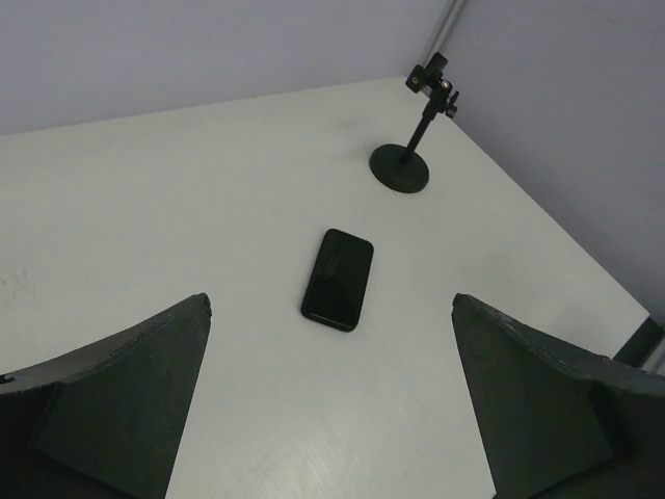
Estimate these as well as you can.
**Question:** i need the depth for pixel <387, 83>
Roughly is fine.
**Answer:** 89 cm, roughly.

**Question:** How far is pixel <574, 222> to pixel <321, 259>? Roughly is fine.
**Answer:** Around 56 cm.

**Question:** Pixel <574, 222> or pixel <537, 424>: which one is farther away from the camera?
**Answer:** Looks like pixel <574, 222>.

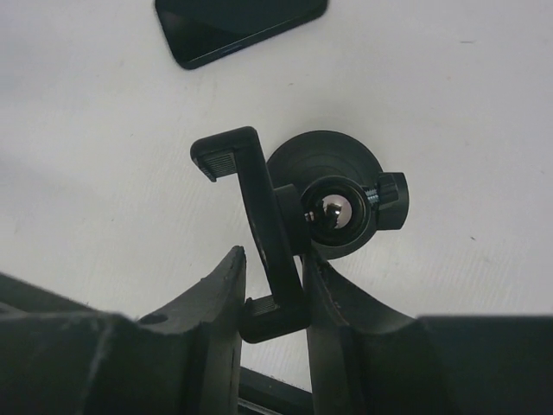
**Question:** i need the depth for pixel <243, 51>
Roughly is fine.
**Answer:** 31 cm, roughly.

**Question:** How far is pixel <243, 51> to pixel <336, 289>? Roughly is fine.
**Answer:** Around 28 cm.

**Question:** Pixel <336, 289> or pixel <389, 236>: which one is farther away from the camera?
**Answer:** Looks like pixel <389, 236>.

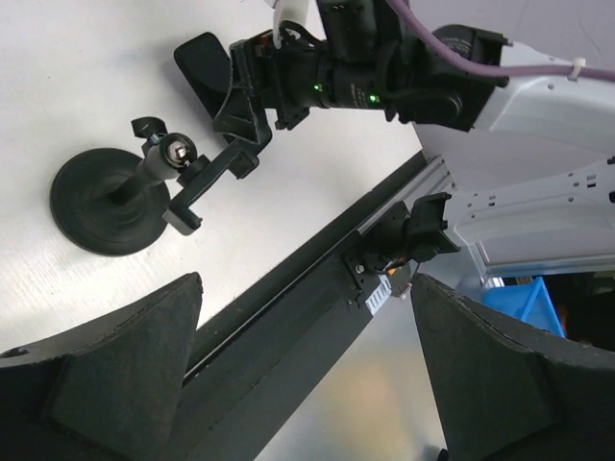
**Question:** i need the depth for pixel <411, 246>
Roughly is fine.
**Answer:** 55 cm, roughly.

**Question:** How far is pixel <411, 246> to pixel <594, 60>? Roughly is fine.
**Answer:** Around 43 cm.

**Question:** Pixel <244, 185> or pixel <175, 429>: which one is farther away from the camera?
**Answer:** Looks like pixel <244, 185>.

